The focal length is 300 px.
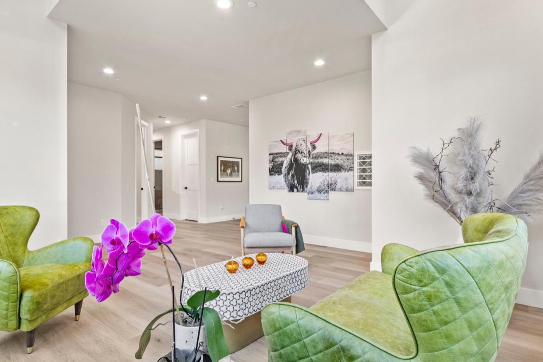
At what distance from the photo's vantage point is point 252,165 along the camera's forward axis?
597 cm

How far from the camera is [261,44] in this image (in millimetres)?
3619

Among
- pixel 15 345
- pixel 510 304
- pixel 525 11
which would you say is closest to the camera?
pixel 510 304

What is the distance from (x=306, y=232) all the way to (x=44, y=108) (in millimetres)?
4003

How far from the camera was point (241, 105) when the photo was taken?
20.8 feet

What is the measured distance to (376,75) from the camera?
342cm

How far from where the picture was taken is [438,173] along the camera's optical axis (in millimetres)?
2854

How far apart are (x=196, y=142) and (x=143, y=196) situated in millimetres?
2069

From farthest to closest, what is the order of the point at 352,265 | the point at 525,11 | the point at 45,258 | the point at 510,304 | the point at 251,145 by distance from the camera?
the point at 251,145 → the point at 352,265 → the point at 525,11 → the point at 45,258 → the point at 510,304

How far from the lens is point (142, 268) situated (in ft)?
11.5

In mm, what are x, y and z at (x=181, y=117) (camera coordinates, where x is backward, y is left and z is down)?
(-7341, 2252, -1567)

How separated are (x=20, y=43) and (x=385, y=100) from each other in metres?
3.72

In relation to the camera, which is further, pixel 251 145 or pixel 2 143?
pixel 251 145

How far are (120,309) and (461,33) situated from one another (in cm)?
396

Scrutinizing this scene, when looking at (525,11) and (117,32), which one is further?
(117,32)

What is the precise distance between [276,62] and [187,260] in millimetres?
2966

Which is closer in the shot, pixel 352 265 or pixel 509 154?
pixel 509 154

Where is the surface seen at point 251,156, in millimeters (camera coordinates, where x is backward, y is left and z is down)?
(-5990, 417, -486)

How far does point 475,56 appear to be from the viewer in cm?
284

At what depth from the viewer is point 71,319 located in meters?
2.20

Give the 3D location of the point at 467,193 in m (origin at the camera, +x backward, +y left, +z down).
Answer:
(-2.57, -1.67, 0.11)

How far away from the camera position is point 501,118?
2.72m

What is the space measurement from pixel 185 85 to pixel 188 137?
3238mm
